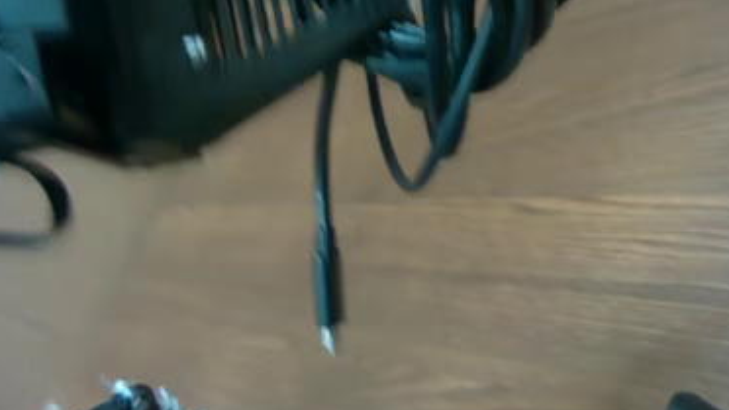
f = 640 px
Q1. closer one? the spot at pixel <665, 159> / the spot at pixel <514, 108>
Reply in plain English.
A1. Should be the spot at pixel <665, 159>.

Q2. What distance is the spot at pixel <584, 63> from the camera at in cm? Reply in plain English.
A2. Maybe 58.5 cm.

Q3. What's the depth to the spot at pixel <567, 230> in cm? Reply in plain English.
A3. About 50.8 cm.

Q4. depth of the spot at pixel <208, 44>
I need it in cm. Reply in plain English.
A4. Roughly 17.2 cm from the viewpoint.

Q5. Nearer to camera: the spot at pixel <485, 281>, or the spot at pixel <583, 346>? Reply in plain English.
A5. The spot at pixel <583, 346>, it seems.

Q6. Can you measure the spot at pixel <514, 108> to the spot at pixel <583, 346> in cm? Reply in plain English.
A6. About 26.2 cm apart.

